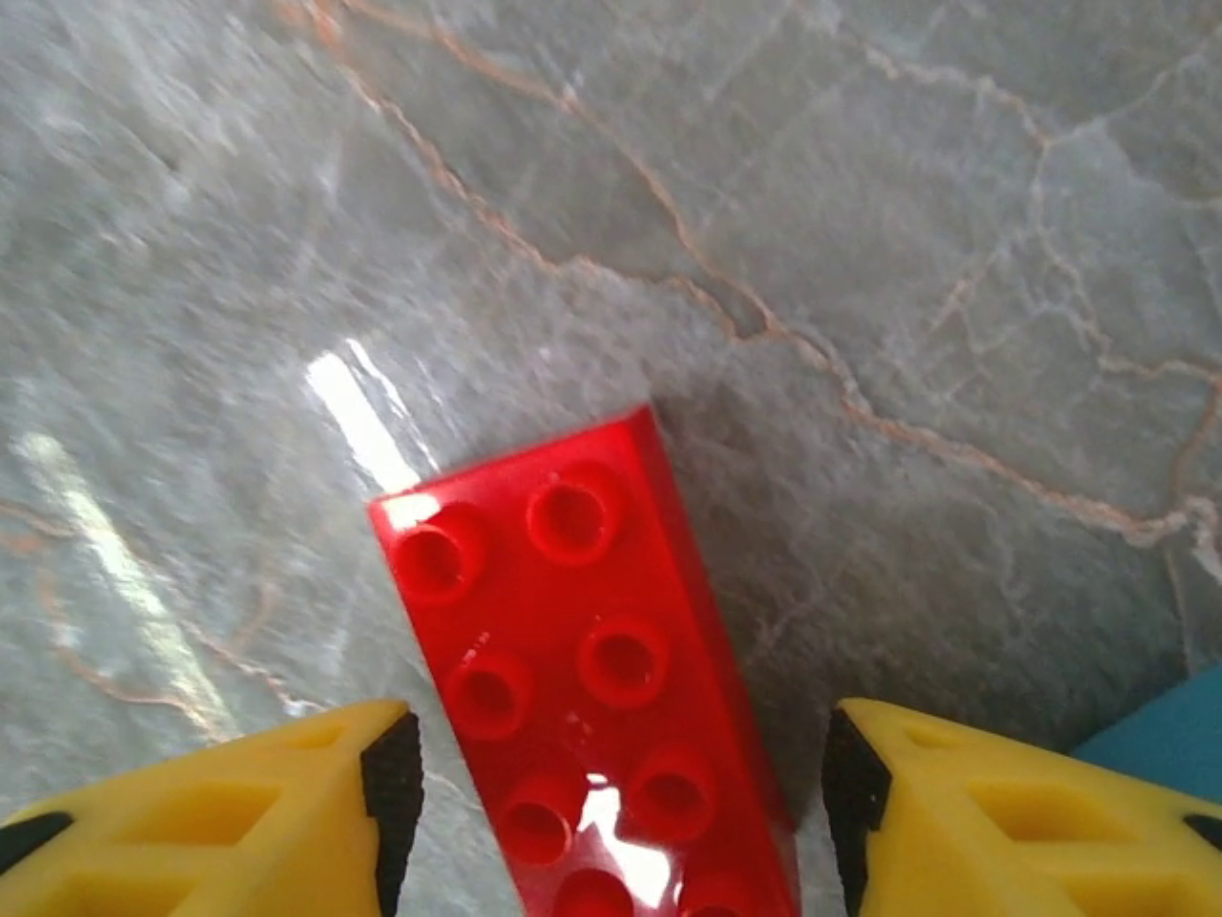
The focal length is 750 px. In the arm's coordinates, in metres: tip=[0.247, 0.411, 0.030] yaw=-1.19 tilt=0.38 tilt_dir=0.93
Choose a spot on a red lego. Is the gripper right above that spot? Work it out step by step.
Red lego: pixel (590, 688)
Going straight down, the gripper lands at: (621, 733)
Error right in the picture ~ -0.001 m
Error up in the picture ~ 0.012 m
Picture right, in the arm's axes = (cos(yaw), sin(yaw)) = (cos(-1.19), sin(-1.19)) = (0.372, -0.928)
Picture up, in the arm's axes = (-sin(yaw), cos(yaw)) = (0.928, 0.372)
Move = error right * picture right + error up * picture up = -0.001 * (0.372, -0.928) + 0.012 * (0.928, 0.372) = (0.011, 0.005) m
Target = tip + move = (0.247, 0.411) + (0.011, 0.005) = (0.258, 0.416) m
Distance to move = sqrt(0.011**2 + 0.005**2) = 0.012 m
Lined up (within 0.02 m)? 0.012 < 0.02, so yes
